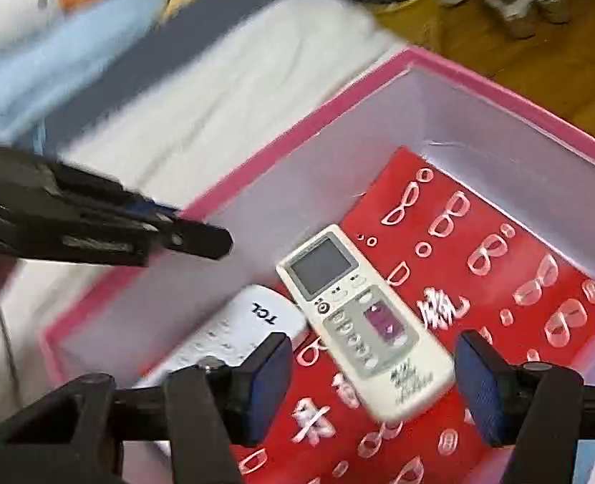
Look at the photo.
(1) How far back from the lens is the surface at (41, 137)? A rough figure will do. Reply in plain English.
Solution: Close to 64cm.
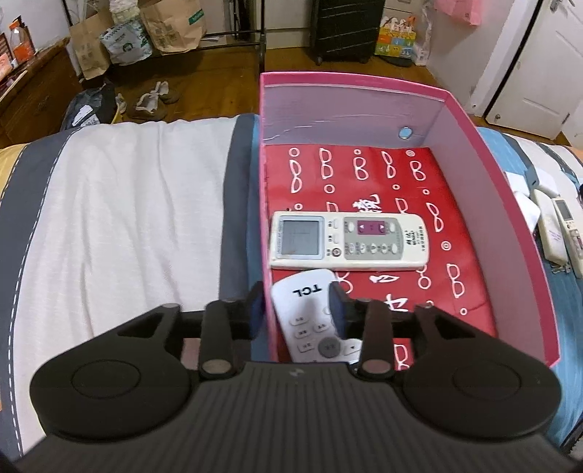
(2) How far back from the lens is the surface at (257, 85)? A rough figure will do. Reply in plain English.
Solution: Close to 112cm.
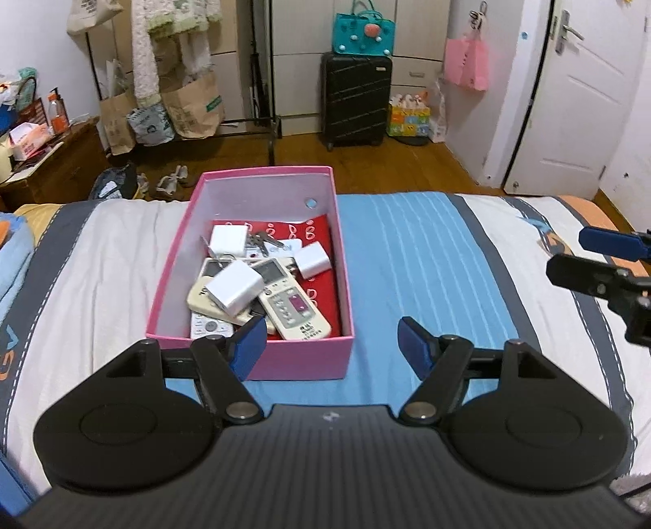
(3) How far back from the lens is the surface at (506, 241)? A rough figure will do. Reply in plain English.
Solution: Close to 49cm.
